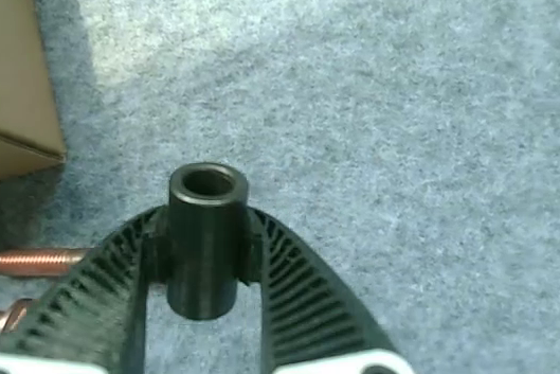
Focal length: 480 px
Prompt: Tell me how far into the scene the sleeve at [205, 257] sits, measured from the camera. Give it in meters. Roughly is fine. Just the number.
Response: 0.11

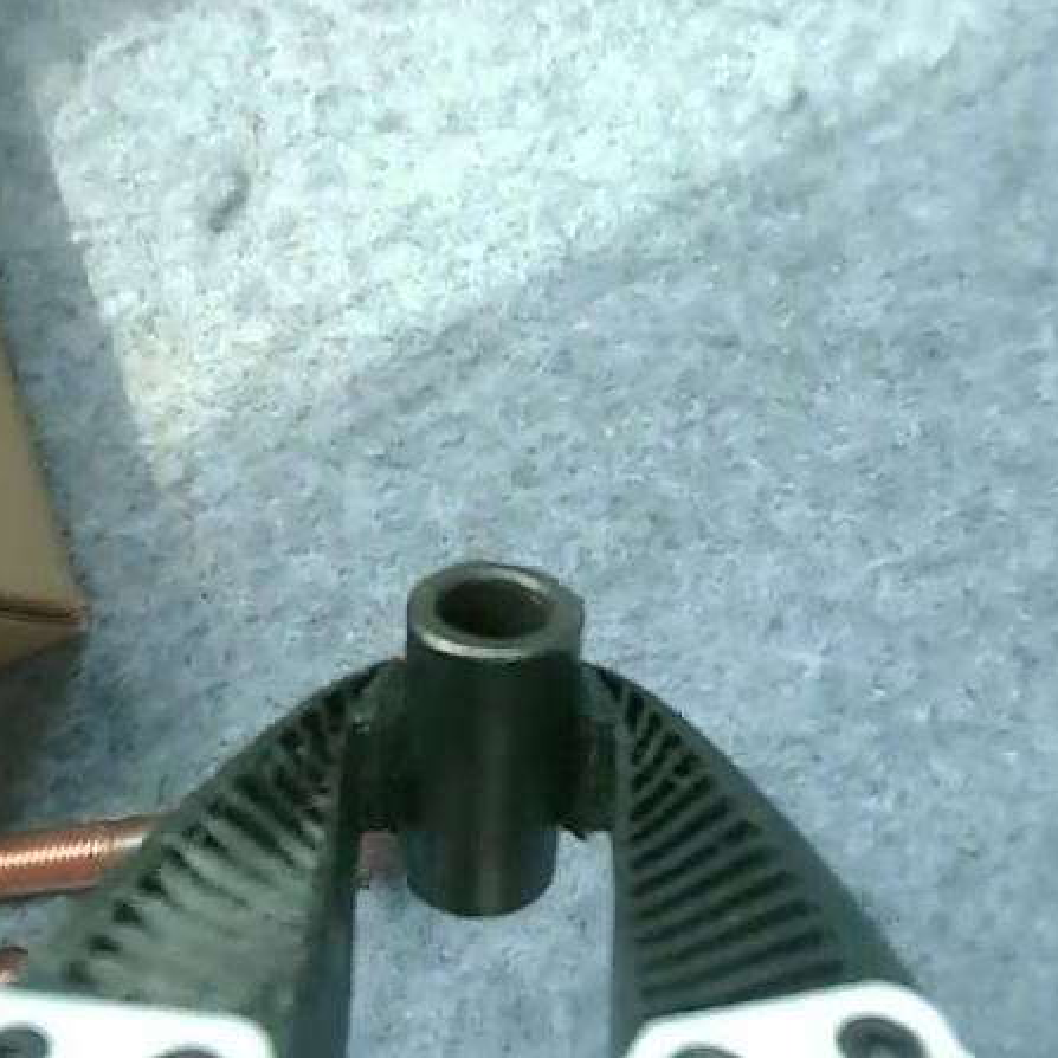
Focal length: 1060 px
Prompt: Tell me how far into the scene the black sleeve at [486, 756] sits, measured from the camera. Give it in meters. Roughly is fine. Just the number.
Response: 0.11

